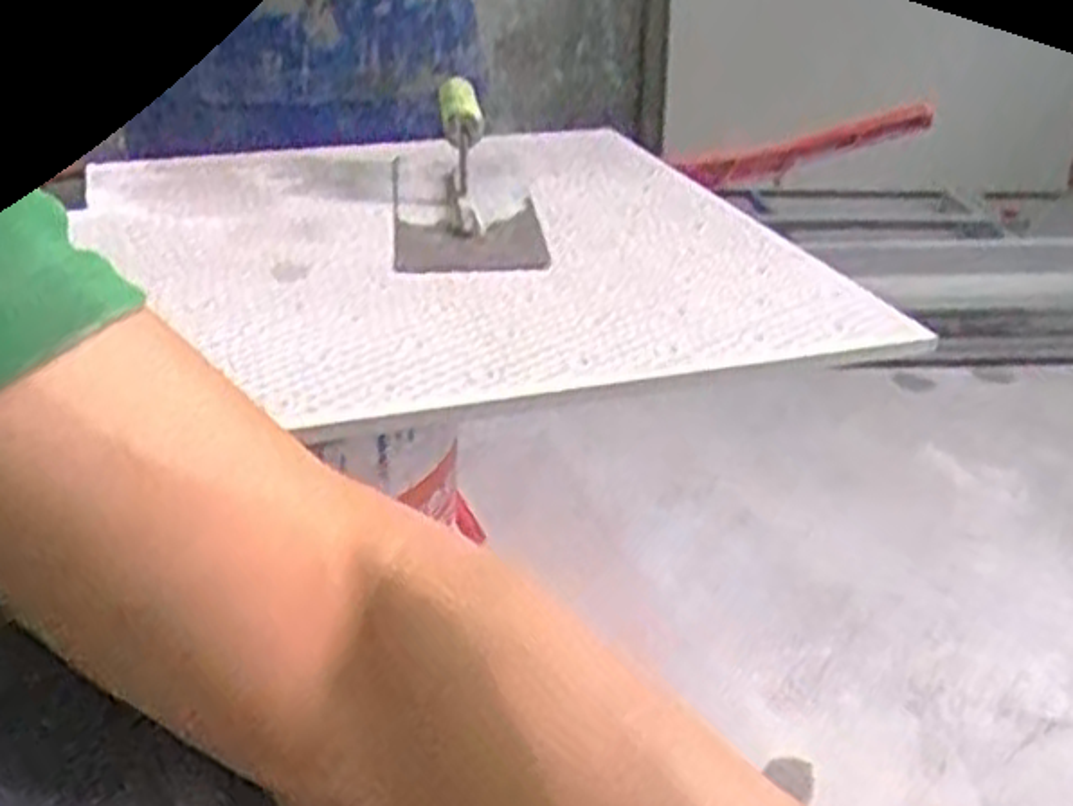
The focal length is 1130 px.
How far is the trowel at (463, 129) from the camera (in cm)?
84.6
